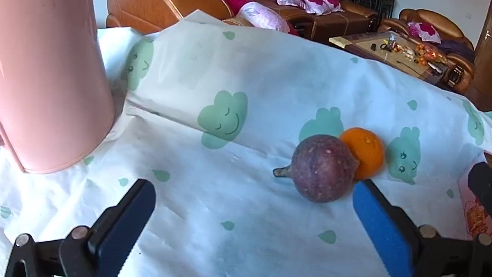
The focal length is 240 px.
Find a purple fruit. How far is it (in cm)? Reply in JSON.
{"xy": [321, 169], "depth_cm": 14.9}
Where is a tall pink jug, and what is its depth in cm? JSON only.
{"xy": [61, 65], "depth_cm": 13.4}
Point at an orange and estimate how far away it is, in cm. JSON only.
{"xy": [362, 142], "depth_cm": 18.4}
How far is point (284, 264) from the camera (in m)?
0.130
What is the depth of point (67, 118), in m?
0.151
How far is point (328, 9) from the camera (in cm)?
247.1
